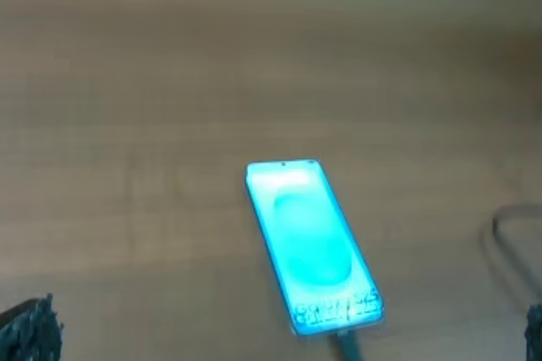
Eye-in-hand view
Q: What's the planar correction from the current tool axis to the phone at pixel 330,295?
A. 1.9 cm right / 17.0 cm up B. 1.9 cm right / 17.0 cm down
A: B
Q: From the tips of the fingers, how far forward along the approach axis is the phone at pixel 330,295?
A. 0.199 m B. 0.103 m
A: A
